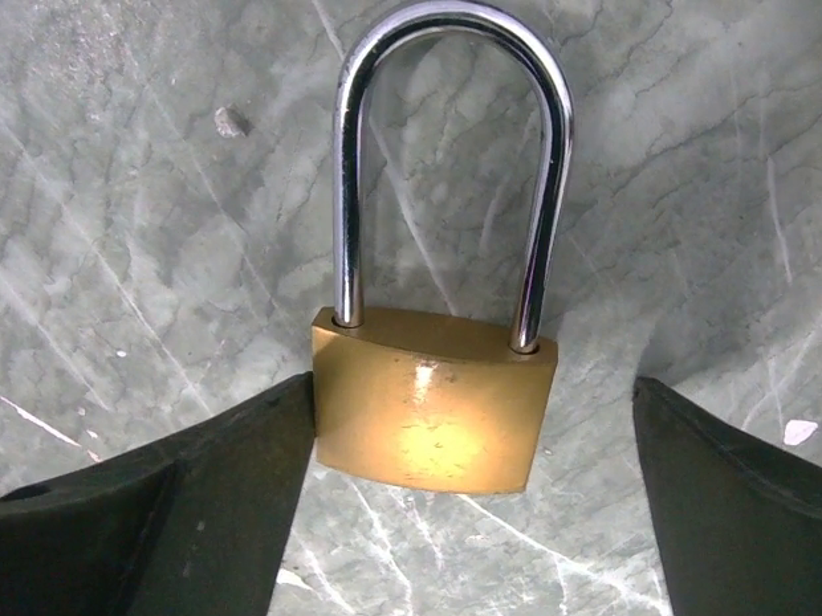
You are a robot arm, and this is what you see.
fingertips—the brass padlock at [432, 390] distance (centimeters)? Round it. Measured from the fingertips, the brass padlock at [432, 390] is 2 centimetres away.
